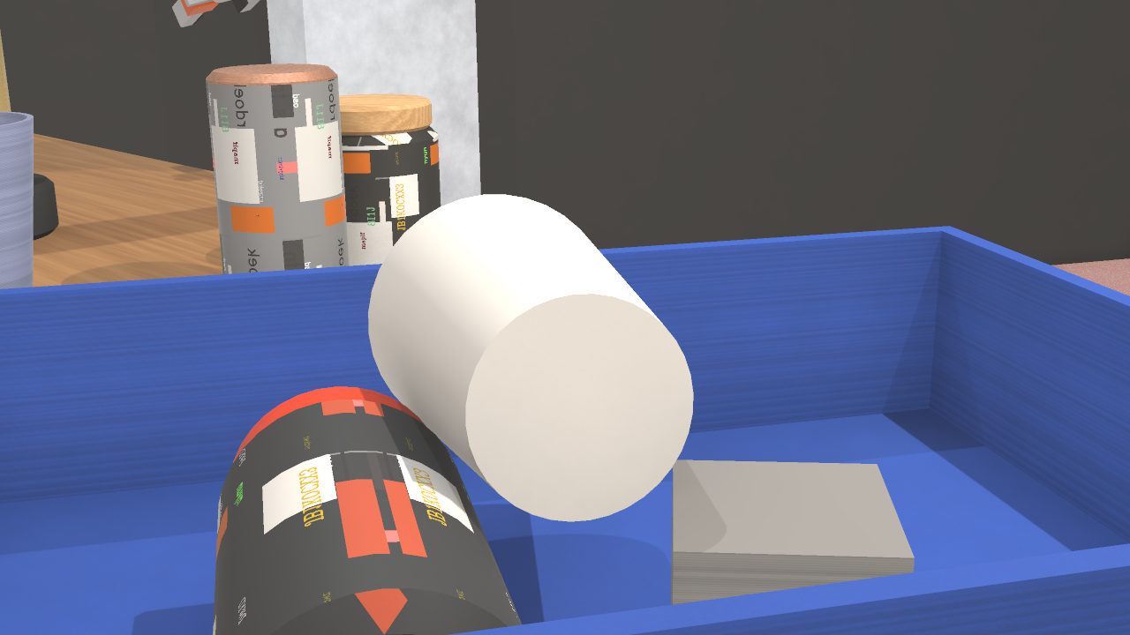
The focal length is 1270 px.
### Compare the depth of the can located at (x=278, y=167) and the jar located at (x=350, y=527). Which is farther?
can

### Is pixel (x=825, y=410) in front of the cup located at (x=531, y=357), as seen from the camera?
nope

### Pixel (x=973, y=53) further away than pixel (x=1043, y=504)?
yep

### what is distance of pixel (x=7, y=311) to the camera
[centimeters]
40.9

### Taking depth into account, what's the distance between the cup located at (x=531, y=357) and the can located at (x=278, y=167), in centimeters?
37.7

